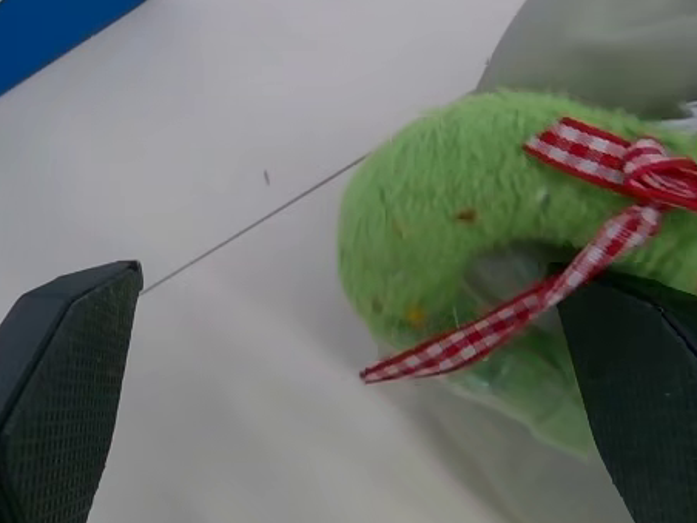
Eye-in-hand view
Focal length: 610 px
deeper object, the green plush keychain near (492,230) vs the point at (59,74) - the point at (59,74)
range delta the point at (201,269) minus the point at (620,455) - 16 cm
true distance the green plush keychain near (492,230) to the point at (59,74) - 33 cm
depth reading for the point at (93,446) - 8 cm
